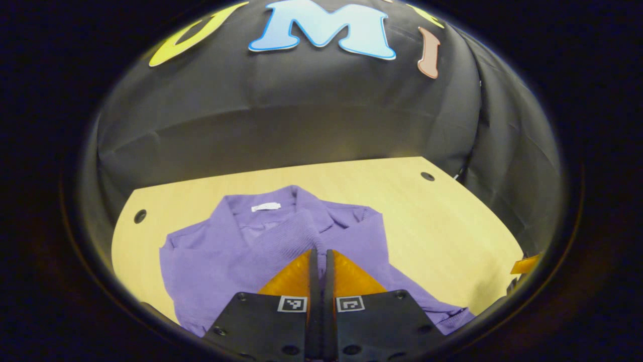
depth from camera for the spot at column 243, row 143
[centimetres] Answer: 37.5cm
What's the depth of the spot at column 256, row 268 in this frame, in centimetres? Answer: 16.5cm
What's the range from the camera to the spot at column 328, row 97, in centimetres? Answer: 33.9cm
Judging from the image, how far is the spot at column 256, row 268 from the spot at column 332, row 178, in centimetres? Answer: 30.0cm
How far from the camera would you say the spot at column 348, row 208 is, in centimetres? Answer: 29.2cm
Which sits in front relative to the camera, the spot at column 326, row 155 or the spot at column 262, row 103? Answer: The spot at column 262, row 103
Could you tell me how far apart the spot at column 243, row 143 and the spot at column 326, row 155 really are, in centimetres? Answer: 23.4cm
